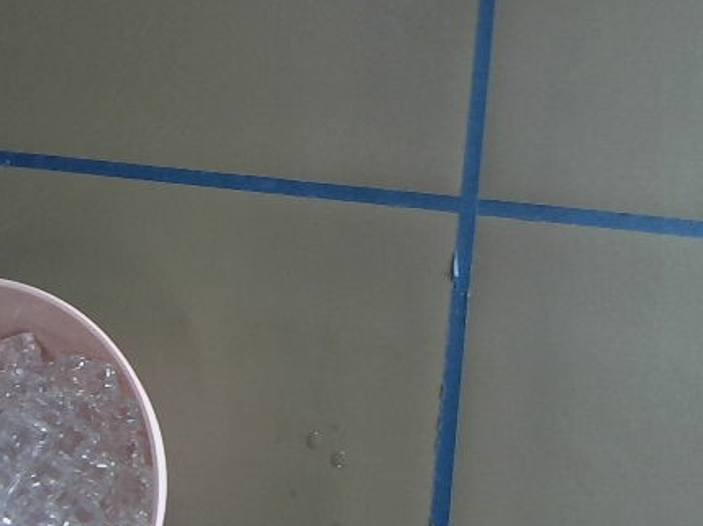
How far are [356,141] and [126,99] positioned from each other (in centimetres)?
15.1

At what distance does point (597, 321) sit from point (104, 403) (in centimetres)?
27.8

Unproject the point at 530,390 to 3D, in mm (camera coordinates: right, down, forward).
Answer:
(99, 72, 431)

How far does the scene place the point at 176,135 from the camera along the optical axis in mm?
472

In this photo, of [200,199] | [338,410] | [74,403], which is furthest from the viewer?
[200,199]

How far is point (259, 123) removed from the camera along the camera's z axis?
0.473 meters

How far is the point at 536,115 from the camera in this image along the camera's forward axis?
46.9 centimetres

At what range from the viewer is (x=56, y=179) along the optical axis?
467 millimetres

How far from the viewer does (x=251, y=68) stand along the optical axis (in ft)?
1.581

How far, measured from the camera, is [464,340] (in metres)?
0.438

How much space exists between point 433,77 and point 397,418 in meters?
0.210

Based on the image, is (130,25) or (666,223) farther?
(130,25)

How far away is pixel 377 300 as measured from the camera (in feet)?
1.460

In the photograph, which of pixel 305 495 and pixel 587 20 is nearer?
pixel 305 495

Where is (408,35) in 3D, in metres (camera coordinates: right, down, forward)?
(0.036, -0.144, 0.484)

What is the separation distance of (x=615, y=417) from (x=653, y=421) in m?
0.020

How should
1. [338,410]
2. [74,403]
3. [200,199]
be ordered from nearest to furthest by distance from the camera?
[74,403] → [338,410] → [200,199]

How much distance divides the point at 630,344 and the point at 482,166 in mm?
132

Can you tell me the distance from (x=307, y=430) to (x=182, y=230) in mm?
142

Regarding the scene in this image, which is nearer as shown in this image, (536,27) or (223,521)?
(223,521)

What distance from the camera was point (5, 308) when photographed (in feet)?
1.249

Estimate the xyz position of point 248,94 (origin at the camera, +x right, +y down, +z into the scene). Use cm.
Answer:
(-6.6, -10.7, 47.8)

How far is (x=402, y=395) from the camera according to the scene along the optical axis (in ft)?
1.417
